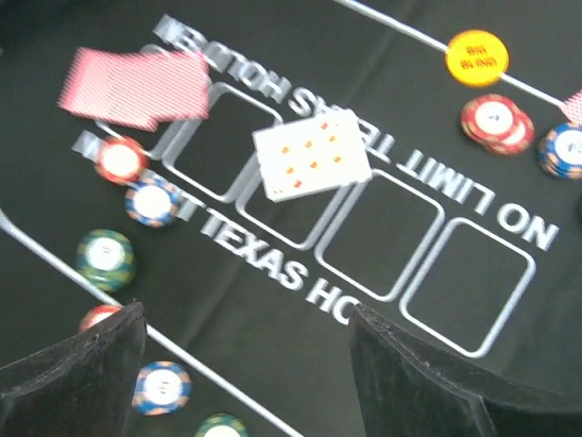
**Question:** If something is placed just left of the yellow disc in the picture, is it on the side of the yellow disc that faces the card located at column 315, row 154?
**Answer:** Yes

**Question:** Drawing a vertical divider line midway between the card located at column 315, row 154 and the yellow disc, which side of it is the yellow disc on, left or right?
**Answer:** Right

